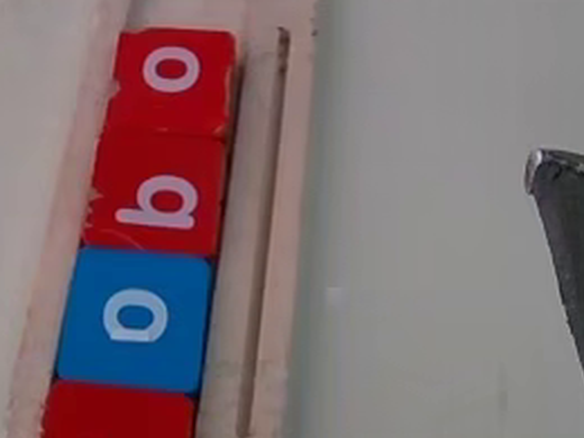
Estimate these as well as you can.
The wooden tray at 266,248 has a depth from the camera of 21.5 centimeters.
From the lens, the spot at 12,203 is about 21.4 centimeters away.
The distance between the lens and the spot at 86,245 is 20.2 centimeters.
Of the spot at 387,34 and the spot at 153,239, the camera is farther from the spot at 387,34.
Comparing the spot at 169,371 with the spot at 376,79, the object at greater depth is the spot at 376,79.
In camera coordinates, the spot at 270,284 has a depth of 20.9 centimeters.
